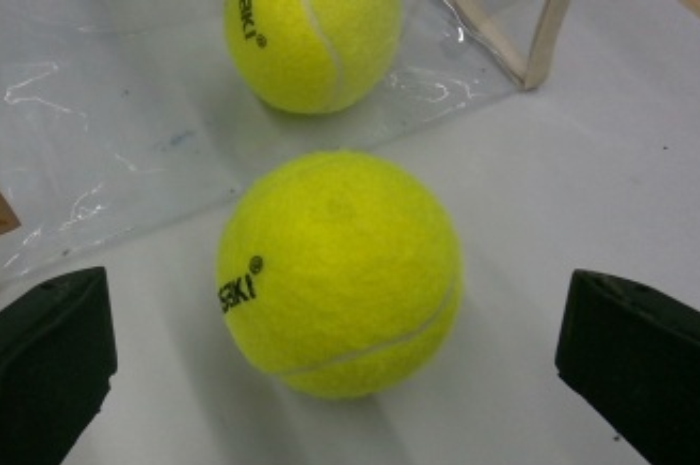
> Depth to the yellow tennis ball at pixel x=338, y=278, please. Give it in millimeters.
97
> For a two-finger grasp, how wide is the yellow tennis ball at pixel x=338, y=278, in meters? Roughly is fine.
0.06
